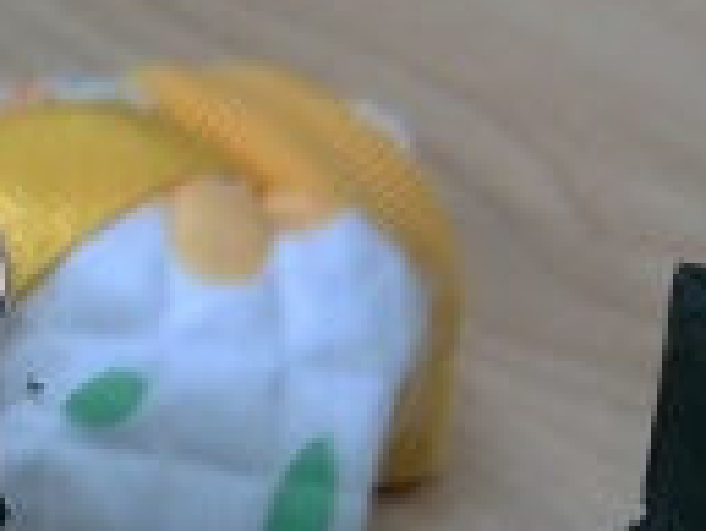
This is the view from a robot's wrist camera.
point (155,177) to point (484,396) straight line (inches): 2.9
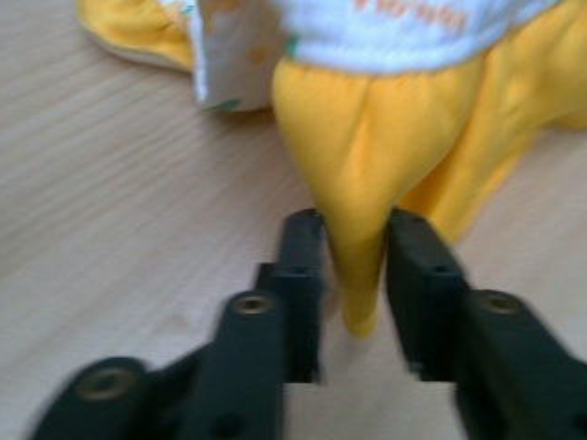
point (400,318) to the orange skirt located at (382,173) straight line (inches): 1.3
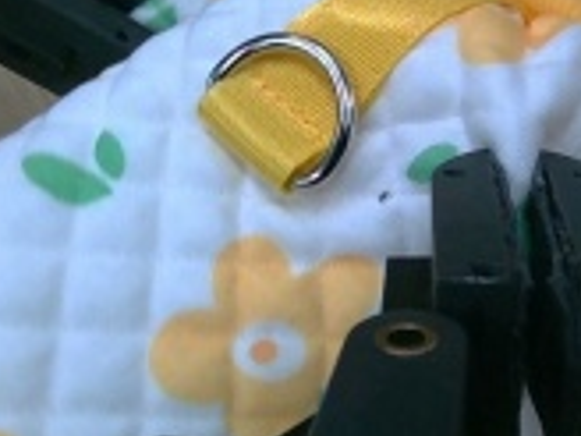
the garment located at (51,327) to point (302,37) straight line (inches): 1.8
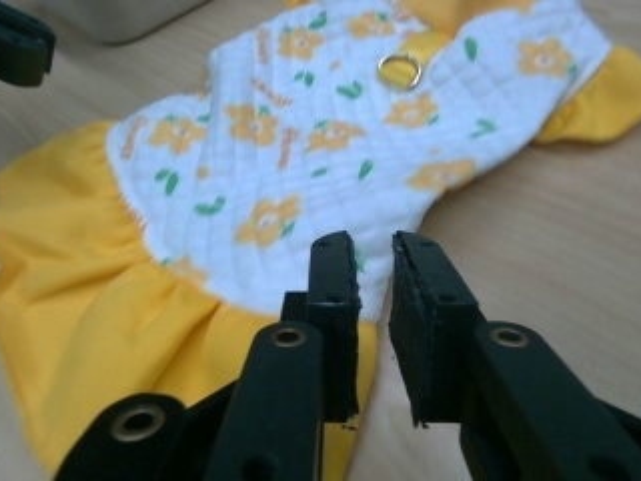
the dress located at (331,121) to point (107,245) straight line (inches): 4.8
